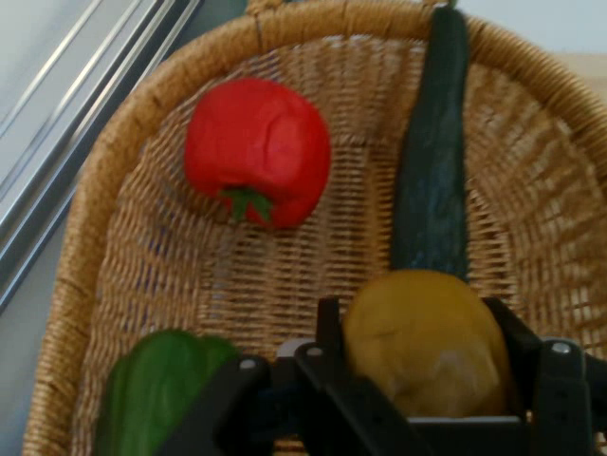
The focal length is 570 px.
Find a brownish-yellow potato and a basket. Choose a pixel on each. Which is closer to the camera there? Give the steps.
Brownish-yellow potato: at (422, 336), depth ≈ 14.6 cm
Basket: at (155, 256), depth ≈ 31.2 cm
Compare the depths: 14.6 < 31.2
Closer to the camera: brownish-yellow potato
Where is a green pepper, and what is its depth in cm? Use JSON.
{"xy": [155, 384], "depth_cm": 22.7}
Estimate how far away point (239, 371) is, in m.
0.130
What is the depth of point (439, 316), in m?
0.151
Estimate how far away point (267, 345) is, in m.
0.306
